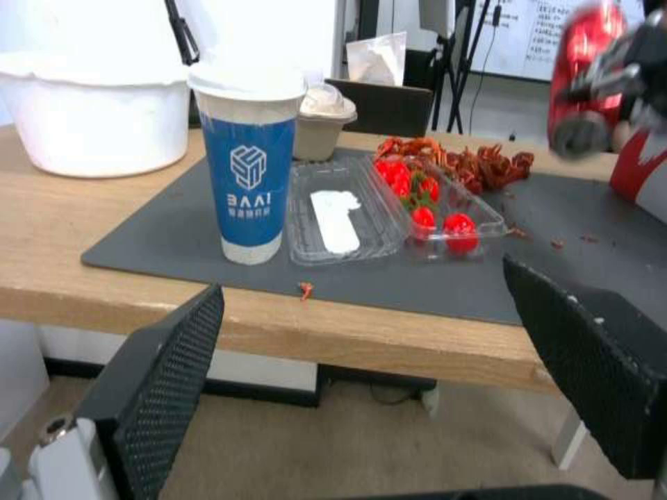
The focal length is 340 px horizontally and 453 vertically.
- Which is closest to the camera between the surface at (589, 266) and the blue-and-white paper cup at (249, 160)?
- The blue-and-white paper cup at (249, 160) is closer.
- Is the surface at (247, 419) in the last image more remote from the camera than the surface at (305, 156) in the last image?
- Yep
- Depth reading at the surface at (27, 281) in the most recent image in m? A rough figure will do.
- Approximately 0.26 metres.
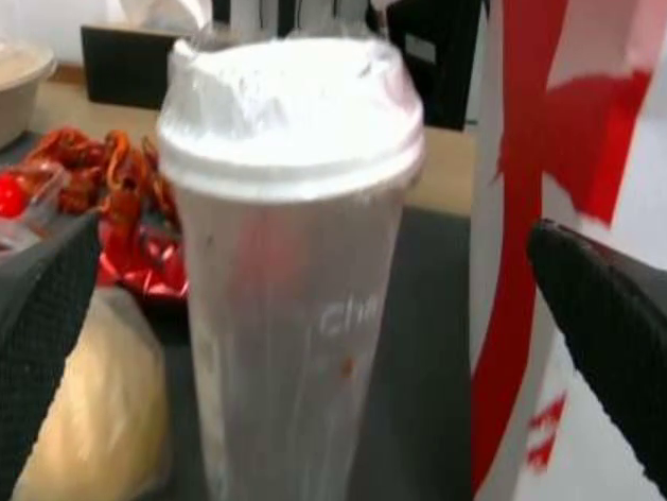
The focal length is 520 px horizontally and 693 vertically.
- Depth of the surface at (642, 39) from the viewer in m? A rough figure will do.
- 0.14 metres from the camera.
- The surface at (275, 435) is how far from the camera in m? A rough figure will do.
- I'd estimate 0.18 metres.
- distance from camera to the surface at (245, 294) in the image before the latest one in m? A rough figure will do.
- Somewhere near 0.27 metres.
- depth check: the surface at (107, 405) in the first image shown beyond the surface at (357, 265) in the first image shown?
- Nope
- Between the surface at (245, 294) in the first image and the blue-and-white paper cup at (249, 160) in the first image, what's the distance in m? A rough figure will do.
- Somewhere around 0.08 metres.
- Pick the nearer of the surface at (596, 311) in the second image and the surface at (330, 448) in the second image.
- Closer: the surface at (596, 311) in the second image
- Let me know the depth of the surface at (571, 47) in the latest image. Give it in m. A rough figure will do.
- It's roughly 0.17 metres from the lens.
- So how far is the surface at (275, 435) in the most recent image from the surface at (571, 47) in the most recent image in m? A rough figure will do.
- About 0.14 metres, straight-line.
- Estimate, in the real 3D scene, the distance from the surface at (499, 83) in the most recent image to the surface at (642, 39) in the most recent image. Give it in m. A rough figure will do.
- Roughly 0.11 metres.
